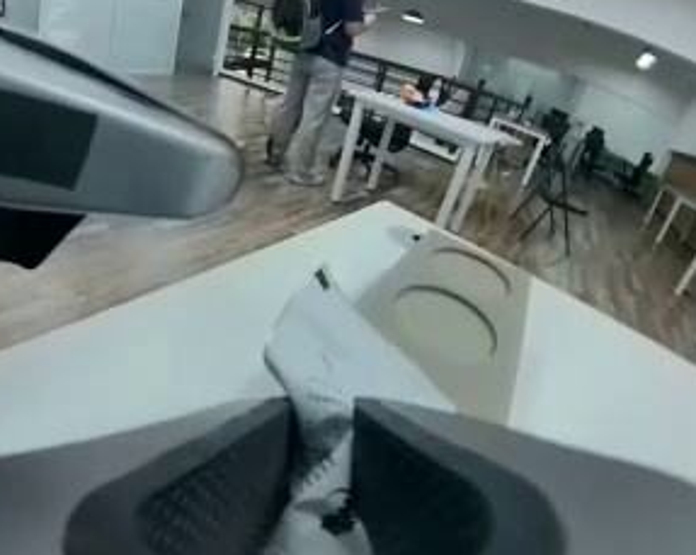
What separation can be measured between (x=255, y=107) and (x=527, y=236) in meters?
3.331

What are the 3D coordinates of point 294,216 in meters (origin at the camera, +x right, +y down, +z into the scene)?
(-0.313, -0.352, 2.114)

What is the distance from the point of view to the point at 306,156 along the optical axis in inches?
97.58

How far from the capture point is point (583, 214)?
264.7 cm

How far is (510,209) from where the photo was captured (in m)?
3.317

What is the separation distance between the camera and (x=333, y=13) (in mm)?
1880

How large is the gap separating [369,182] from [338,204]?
0.419 meters

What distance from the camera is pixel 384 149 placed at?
99.58 inches

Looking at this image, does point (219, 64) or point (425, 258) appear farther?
point (219, 64)

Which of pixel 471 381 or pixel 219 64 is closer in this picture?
pixel 471 381

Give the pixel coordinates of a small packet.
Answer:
(316, 401)

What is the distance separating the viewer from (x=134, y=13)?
3.825 metres

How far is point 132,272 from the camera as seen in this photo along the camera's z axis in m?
1.353

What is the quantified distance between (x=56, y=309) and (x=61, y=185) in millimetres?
1405

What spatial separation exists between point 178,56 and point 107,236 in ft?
16.081

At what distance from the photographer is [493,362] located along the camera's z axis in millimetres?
232

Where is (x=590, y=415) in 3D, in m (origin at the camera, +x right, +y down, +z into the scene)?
(0.228, 0.136, 0.312)

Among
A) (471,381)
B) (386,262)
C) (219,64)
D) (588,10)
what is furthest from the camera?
(219,64)
